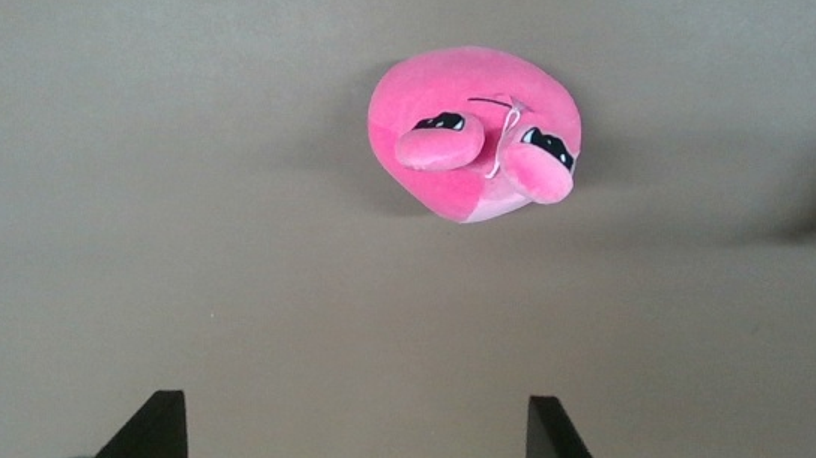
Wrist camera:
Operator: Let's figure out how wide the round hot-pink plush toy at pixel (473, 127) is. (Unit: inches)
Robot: Something like 7.0 inches.
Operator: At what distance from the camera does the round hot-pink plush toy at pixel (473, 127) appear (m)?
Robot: 0.398 metres, roughly.
